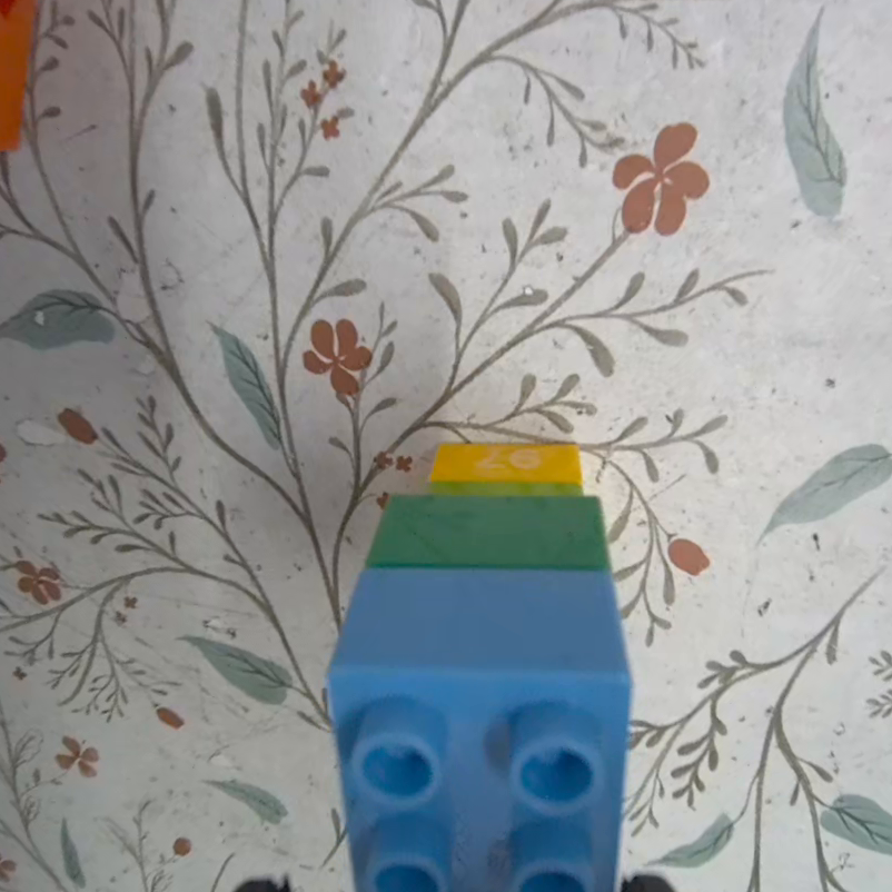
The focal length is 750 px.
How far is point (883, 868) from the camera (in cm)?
20.5
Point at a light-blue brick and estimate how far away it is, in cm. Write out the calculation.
Position in the image: (518, 855)
Endpoints: (348, 828), (619, 832)
Span in pixels = √((619 - 348)² + (832 - 828)²) = 271 px
Physical span ≈ 3.2 cm
Depth = focal length · physical span / span in pixels = 750 · 3.2 / 271 = 8.9 cm
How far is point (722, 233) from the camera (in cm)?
14.2
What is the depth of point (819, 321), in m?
0.147
